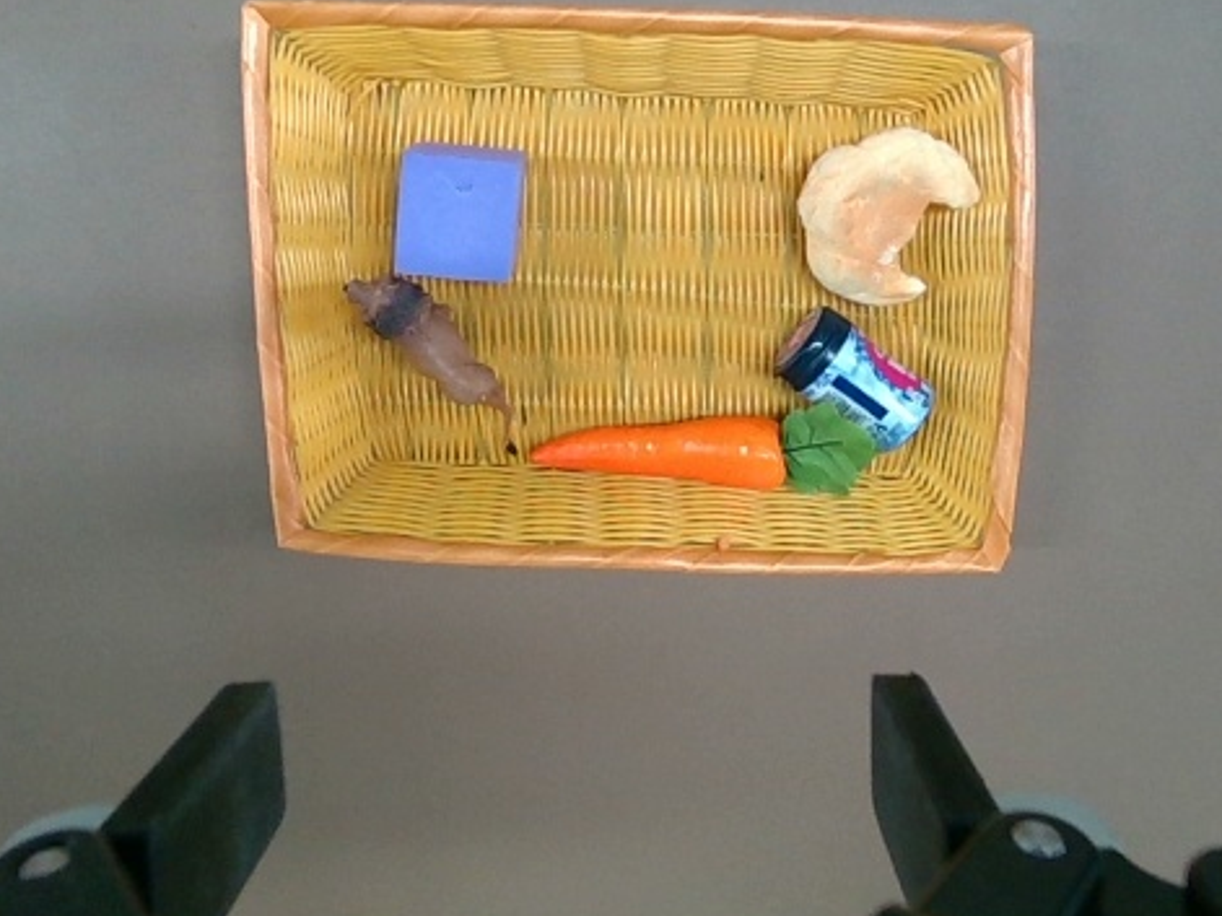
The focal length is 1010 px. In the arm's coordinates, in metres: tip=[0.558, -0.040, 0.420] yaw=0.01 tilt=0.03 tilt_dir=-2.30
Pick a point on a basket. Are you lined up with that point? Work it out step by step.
Basket: pixel (673, 133)
Going straight down, the gripper lands at: (637, 329)
Error right in the image ≈ 0.022 m
Error up in the image ≈ 0.108 m
Image right, in the arm's axes = (cos(yaw), sin(yaw)) = (cos(0.01), sin(0.01)) = (1.000, 0.010)
Image up, in the arm's axes = (-sin(yaw), cos(yaw)) = (-0.010, 1.000)
Move = error right × image right + error up × image up = 0.022 × (1.000, 0.010) + 0.108 × (-0.010, 1.000) = (0.021, 0.108) m
Goal = tip + move = (0.558, -0.040) + (0.021, 0.108) = (0.579, 0.068) m
Length of the move = √(0.021² + 0.108²) = 0.110 m
Lined up (within 0.02 m)? 0.110 ≥ 0.02, so no
